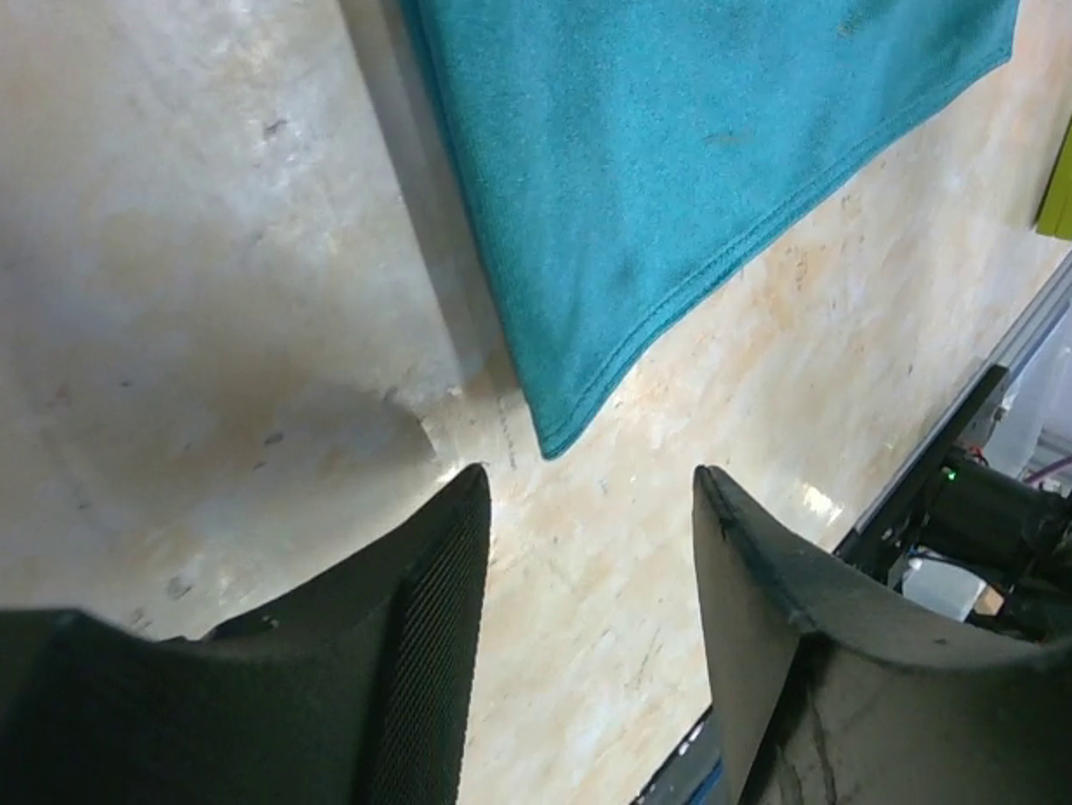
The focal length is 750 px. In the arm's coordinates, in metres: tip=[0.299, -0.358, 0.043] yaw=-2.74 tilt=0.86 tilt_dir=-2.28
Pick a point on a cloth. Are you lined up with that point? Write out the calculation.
Cloth: pixel (669, 101)
Spot straight below the gripper: (533, 450)
Offset right in the picture ≈ 0.043 m
Offset up in the picture ≈ 0.065 m
Picture right, in the arm's axes = (cos(yaw), sin(yaw)) = (cos(-2.74), sin(-2.74)) = (-0.920, -0.391)
Picture up, in the arm's axes = (-sin(yaw), cos(yaw)) = (0.391, -0.920)
Move = offset right · picture right + offset up · picture up = 0.043 · (-0.920, -0.391) + 0.065 · (0.391, -0.920) = (-0.014, -0.077) m
Target = tip + move = (0.299, -0.358) + (-0.014, -0.077) = (0.285, -0.435) m
Distance to move = √((-0.014)² + (-0.077)²) = 0.078 m
Lined up (within 0.02 m)? 0.078 ≥ 0.02, so no
